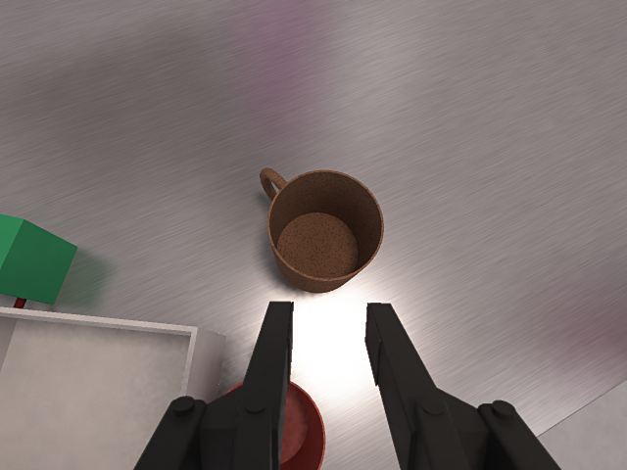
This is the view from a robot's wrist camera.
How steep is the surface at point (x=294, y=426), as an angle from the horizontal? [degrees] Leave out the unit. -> 0
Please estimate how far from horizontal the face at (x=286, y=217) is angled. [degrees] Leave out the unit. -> 86
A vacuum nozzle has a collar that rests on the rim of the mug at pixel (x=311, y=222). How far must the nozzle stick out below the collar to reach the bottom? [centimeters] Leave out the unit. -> 9.1
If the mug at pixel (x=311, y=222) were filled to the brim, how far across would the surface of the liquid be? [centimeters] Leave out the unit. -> 9.6
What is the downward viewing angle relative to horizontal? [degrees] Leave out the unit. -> 72
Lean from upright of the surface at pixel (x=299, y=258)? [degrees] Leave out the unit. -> 90
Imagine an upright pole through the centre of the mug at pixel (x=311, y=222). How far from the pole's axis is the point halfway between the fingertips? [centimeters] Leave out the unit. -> 9.7
